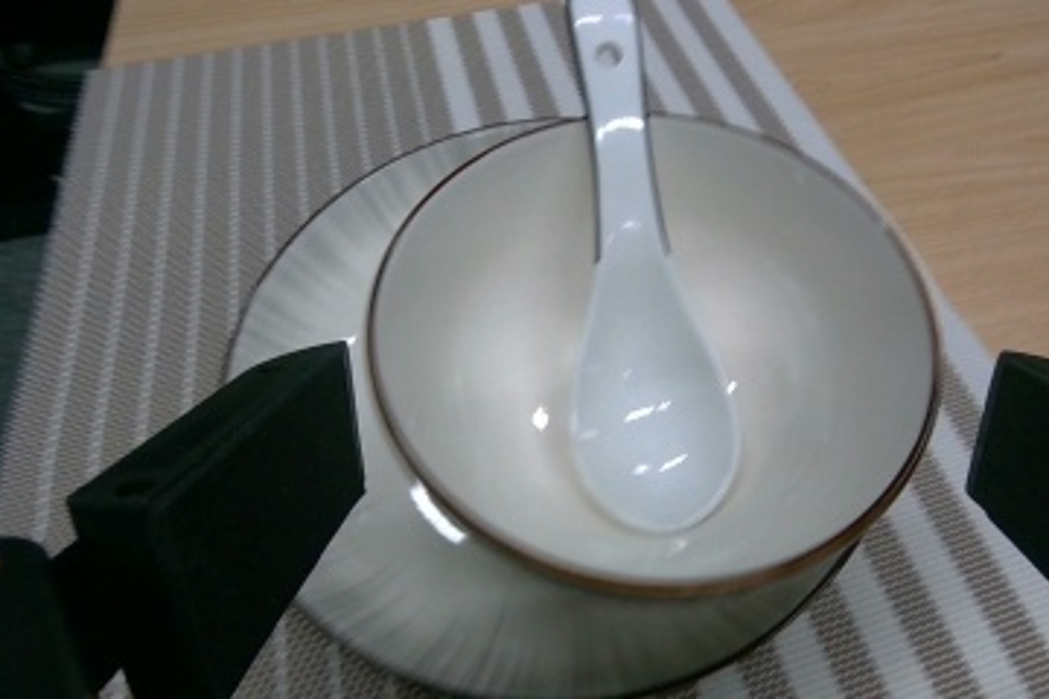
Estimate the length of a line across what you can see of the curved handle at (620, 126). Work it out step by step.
True size: about 1.3 cm
Endpoints: (591, 130), (646, 123)
Size in pixels = sqrt((646 - 591)^2 + (130 - 123)^2) = 55 px
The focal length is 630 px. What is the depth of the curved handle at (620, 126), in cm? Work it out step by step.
Distance from the camera = focal length * true size / size in pixels = 630 * 1.3 / 55 = 14.9 cm
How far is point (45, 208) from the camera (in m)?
1.029
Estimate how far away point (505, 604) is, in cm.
15.4
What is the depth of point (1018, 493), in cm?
8.2
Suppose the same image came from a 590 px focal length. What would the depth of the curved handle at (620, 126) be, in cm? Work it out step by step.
Distance from the camera = focal length * true size / size in pixels = 590 * 1.3 / 55 = 13.9 cm
